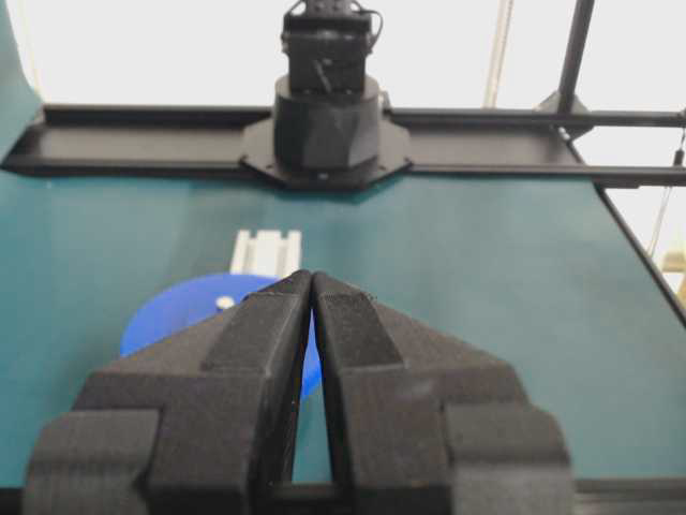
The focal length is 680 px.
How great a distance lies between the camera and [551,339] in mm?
573

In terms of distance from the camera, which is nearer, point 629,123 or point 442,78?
point 629,123

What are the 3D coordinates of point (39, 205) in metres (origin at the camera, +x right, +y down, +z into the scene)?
(-0.320, -0.053, 0.749)

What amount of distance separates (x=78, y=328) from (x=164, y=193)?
242mm

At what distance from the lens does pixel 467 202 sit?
77.2 cm

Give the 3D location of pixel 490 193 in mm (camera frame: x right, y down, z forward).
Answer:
(185, -69, 788)

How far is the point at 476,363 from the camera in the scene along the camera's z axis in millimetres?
97

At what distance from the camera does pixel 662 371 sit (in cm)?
54.2

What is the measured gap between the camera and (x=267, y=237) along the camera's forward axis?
0.695 metres

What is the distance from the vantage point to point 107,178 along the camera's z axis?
2.639ft

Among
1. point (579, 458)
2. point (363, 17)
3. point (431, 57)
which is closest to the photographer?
point (579, 458)

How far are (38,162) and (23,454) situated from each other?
1.474ft

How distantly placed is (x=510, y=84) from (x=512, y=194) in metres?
0.696

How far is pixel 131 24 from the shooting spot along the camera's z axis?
4.238 ft

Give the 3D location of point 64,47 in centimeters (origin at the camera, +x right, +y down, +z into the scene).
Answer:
(-51.2, -39.6, 131.0)

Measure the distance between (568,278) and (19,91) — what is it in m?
0.716

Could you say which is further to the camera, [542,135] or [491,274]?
[542,135]

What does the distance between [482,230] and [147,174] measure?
397 millimetres

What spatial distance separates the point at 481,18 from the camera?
1322 mm

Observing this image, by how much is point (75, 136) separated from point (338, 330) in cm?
86.9

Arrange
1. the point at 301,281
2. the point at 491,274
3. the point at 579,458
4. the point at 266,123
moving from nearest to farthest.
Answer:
the point at 301,281, the point at 579,458, the point at 491,274, the point at 266,123

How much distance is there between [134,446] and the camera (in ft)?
0.267

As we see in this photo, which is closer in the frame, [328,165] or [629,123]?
[328,165]
